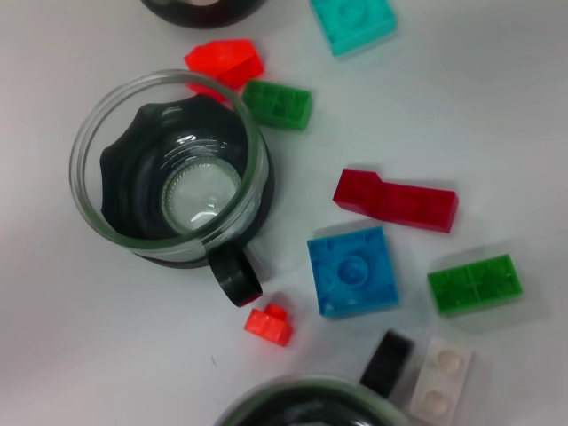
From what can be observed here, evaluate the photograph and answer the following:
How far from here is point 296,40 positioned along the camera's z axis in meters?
0.273

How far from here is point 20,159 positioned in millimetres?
282

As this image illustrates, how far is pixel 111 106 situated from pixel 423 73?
0.144 metres

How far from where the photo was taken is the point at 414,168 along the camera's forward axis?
244mm

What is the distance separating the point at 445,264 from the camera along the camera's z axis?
0.751 ft

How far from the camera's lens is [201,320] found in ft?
0.789

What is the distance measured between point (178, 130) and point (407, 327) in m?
0.135

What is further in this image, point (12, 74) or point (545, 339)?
point (12, 74)

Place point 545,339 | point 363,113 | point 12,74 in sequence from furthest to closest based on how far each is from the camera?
1. point 12,74
2. point 363,113
3. point 545,339

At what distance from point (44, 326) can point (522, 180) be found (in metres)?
0.226

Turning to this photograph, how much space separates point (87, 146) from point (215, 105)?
58 mm

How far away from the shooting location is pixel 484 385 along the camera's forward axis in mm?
213

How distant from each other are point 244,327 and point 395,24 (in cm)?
16.1

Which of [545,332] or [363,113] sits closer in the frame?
[545,332]

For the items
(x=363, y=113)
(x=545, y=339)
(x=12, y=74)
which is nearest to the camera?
(x=545, y=339)

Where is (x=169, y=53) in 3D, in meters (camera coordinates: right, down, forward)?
(-0.063, -0.084, 0.284)

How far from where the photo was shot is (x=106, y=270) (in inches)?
10.07

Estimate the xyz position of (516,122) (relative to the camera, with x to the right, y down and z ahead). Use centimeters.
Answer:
(10.1, -4.1, 24.1)

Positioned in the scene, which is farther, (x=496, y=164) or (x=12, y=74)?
(x=12, y=74)

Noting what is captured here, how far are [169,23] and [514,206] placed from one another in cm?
19.8

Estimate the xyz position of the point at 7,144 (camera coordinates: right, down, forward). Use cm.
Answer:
(-14.9, -3.7, 28.6)

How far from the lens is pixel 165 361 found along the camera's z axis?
0.238m

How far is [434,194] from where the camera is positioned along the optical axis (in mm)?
230
